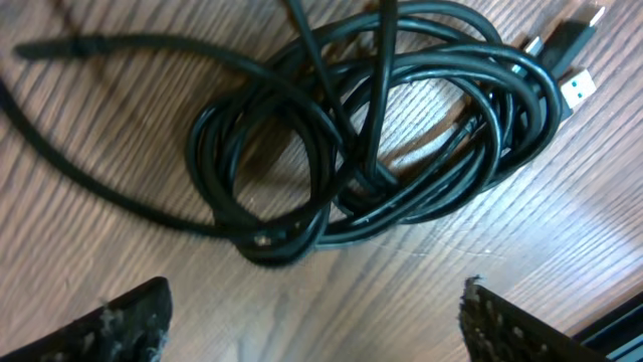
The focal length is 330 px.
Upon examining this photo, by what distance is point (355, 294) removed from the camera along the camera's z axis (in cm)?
19.2

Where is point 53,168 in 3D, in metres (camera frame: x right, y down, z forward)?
(-0.113, -0.006, 0.136)

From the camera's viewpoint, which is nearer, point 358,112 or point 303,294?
point 358,112

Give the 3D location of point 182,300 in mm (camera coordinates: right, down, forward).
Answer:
(-78, 66, 181)

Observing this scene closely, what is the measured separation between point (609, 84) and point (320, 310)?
18.3 centimetres

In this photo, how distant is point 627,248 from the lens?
0.195m

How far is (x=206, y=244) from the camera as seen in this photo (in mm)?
164

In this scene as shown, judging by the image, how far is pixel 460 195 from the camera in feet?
0.491

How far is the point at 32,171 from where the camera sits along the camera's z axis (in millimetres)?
137

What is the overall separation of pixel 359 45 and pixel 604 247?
0.192 meters

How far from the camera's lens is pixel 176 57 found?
4.76 inches

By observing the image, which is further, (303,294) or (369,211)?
(303,294)

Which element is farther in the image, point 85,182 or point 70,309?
point 70,309

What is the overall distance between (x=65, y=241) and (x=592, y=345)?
33.2 centimetres

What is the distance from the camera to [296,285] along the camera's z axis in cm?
18.4

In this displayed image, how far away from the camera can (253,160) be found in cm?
14.4

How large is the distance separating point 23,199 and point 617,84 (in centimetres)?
26.7

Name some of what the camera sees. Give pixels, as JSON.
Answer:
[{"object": "cables", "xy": [332, 151]}]
